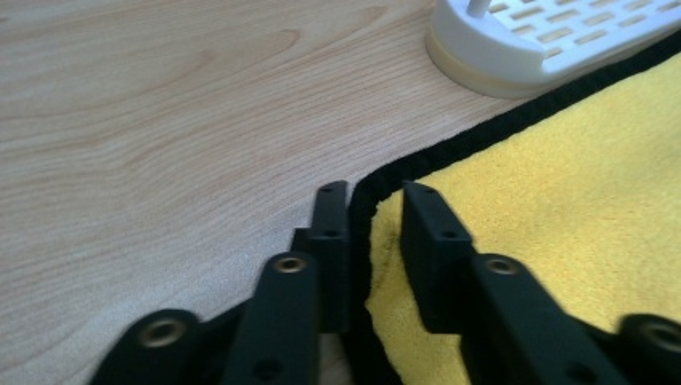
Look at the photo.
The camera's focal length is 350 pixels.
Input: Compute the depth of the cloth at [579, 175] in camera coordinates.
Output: about 129 millimeters
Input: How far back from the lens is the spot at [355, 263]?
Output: about 91 millimeters
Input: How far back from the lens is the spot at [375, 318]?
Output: about 86 millimeters
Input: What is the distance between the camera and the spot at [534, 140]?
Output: about 133 millimeters
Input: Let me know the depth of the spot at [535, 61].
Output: about 136 millimeters
